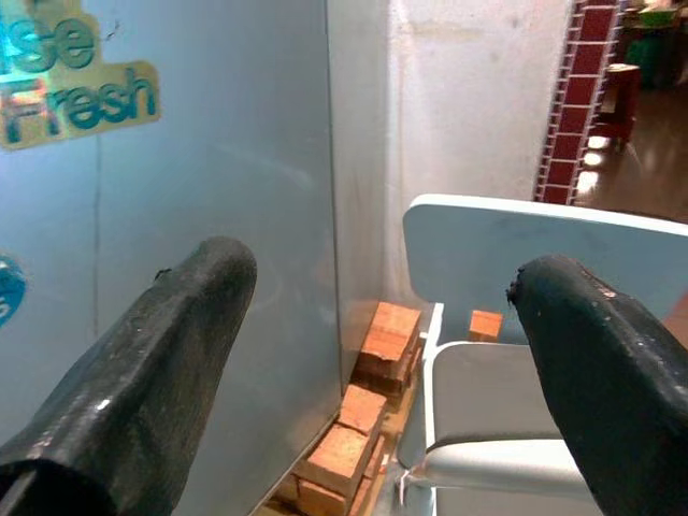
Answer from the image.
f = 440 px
Query: Work out how far the spot at [332, 374] is from the spot at [190, 357]. Report lengths in cm. A rough figure will do. Reply in plain English.
Result: About 70 centimeters apart.
Query: Now find how far the spot at [301, 58] is from the spot at [511, 166]. Report lengths in cm. A rough figure will do. Reply in plain English.
Result: The distance is about 55 centimeters.
Query: i need the depth for the spot at [511, 166]
Report lengths in cm. A rough figure will do. Reply in plain English.
Result: Close to 88 centimeters.
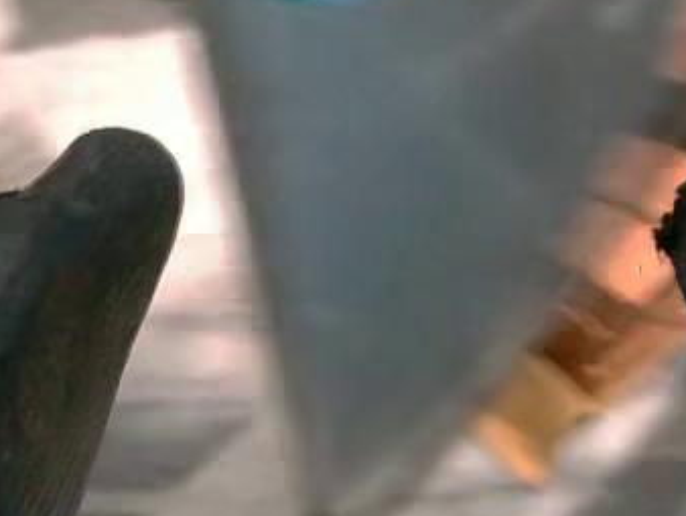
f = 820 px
Query: Work out how far the spot at [53, 265] is from the spot at [216, 468]. Report lengths in cm. A rough figure will do. Reply in plain English.
Result: About 87 centimeters apart.
Query: Now find how far the spot at [110, 332] is from the spot at [551, 360]. Report lengths in cm. A rough figure will do. Reply in plain English.
Result: The distance is about 78 centimeters.
Query: i need the depth for the spot at [110, 332]
Report lengths in cm. A rough figure will do. Reply in plain English.
Result: Close to 8 centimeters.
